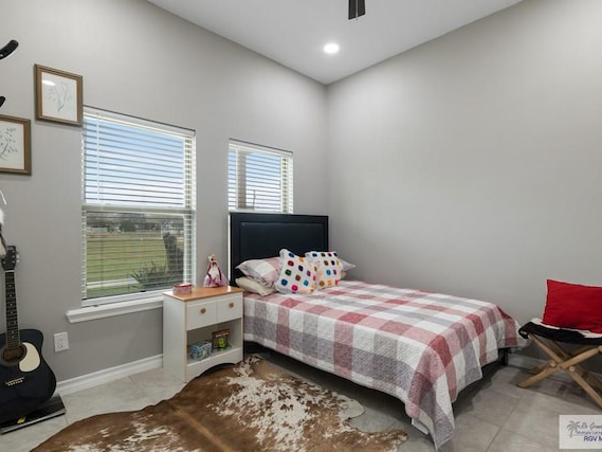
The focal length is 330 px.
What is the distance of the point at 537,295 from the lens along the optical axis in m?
2.73

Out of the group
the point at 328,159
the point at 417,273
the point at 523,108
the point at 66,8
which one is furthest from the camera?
the point at 328,159

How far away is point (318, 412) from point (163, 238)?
1873mm

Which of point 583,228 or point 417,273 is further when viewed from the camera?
point 417,273

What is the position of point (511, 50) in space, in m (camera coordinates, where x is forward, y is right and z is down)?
(2.86, 1.80, -1.50)

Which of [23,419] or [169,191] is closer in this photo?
[23,419]

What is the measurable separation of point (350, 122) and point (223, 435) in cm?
344

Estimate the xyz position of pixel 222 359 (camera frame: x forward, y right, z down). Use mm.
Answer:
(2770, -651, 1107)

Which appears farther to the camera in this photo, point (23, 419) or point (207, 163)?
point (207, 163)

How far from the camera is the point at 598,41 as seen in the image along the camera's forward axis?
2.48m

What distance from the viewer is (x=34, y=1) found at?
2.21 meters

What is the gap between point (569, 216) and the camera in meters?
2.57

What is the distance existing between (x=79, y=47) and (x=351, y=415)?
10.3 feet

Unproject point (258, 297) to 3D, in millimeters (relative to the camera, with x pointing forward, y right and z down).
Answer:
(2928, -372, 631)

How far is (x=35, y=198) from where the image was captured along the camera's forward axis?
221 cm

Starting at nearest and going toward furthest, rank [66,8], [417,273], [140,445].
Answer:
[140,445], [66,8], [417,273]

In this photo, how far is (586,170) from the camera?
251 cm

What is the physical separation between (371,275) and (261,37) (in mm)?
2758

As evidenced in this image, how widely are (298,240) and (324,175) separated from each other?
1035 millimetres

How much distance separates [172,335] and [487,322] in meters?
2.37

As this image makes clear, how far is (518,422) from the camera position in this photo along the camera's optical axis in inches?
79.1

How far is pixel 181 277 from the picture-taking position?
3.03 m

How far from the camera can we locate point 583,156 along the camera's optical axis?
252 cm
